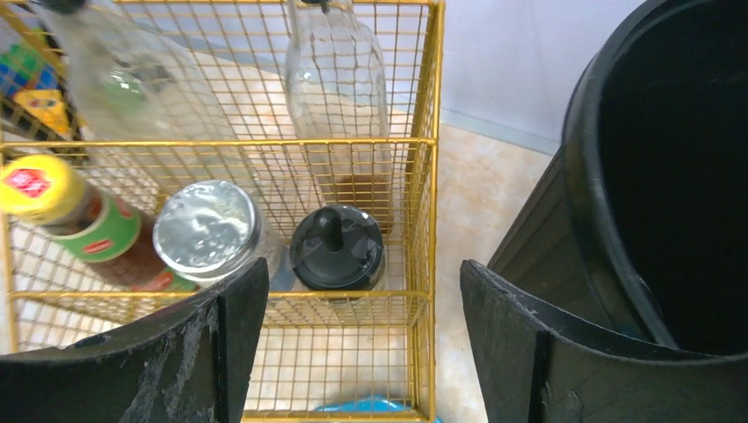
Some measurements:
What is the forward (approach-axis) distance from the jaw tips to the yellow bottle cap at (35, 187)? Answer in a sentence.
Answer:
Only counting the approach direction, the yellow bottle cap at (35, 187) is forward of the fingertip plane by 4.2 centimeters.
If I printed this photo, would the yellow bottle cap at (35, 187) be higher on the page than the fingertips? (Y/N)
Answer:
Y.
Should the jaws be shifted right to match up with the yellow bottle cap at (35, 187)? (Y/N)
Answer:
N
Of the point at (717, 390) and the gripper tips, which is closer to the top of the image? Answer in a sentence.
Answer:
The gripper tips are nearer the top of the image than the point at (717, 390).
